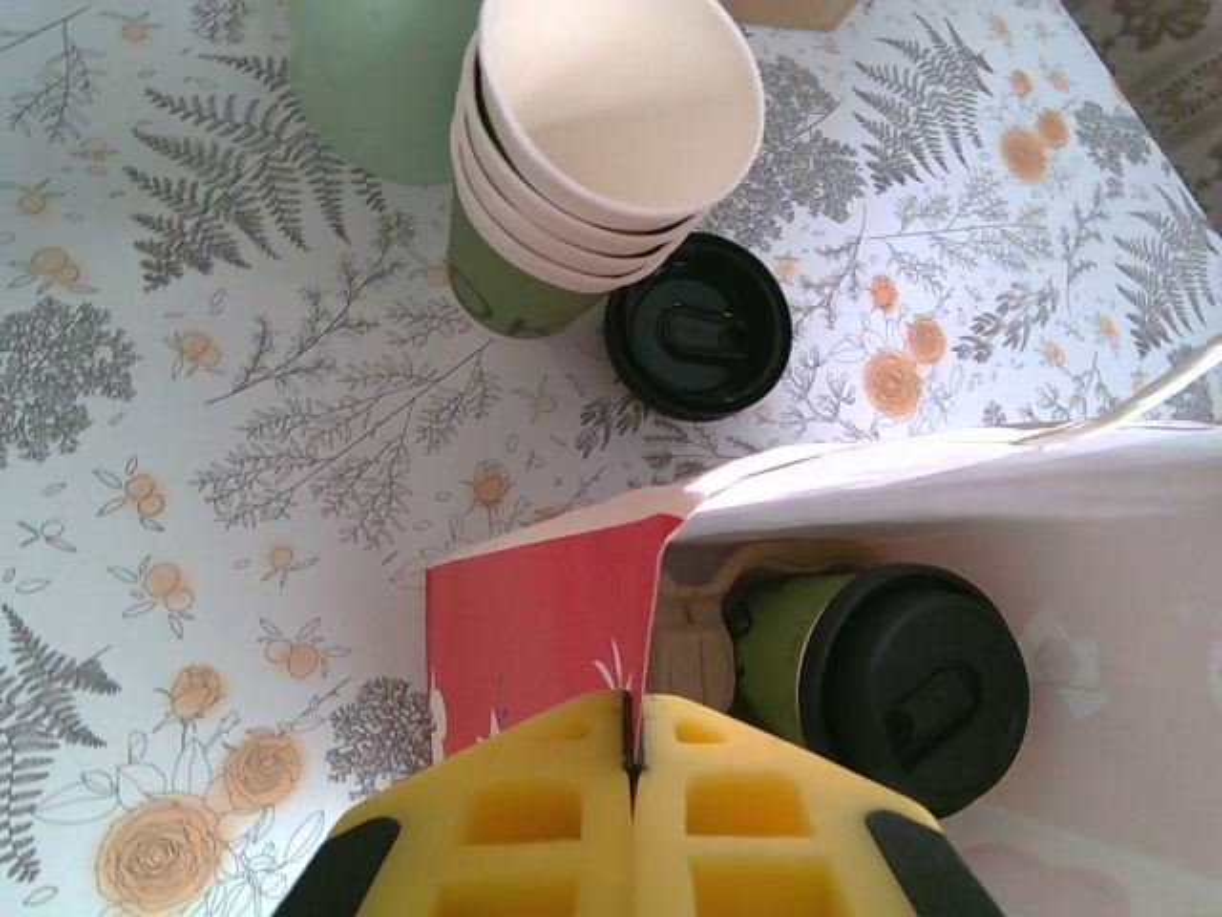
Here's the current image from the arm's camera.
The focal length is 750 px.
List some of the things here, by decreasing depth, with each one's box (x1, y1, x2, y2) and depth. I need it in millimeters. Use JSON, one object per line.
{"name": "black plastic cup lid", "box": [603, 233, 792, 422], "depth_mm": 368}
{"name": "light green container", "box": [290, 0, 481, 185], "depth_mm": 282}
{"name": "black plastic cup lid", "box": [798, 565, 1029, 818], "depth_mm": 245}
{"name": "stacked paper cup", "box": [449, 0, 764, 336], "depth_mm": 206}

